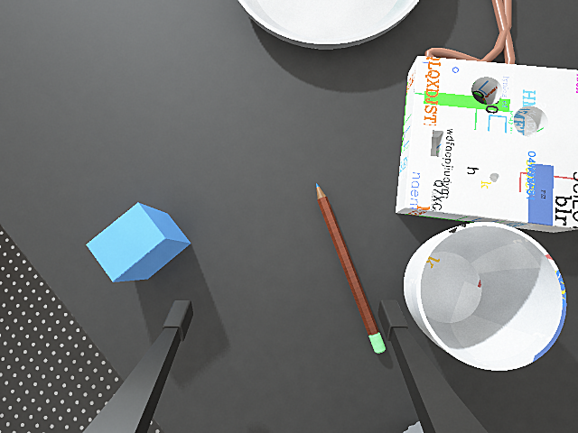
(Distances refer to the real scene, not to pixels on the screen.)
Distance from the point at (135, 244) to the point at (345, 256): 0.12 m
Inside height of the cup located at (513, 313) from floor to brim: 0.05 m
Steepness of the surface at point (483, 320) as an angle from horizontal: 66°
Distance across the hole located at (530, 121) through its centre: 0.02 m
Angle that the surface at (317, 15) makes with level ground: 0°
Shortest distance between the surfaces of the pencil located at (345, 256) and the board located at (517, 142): 0.04 m
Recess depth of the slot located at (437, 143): 0.01 m
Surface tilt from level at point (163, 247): 89°
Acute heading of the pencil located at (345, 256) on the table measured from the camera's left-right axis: 70°
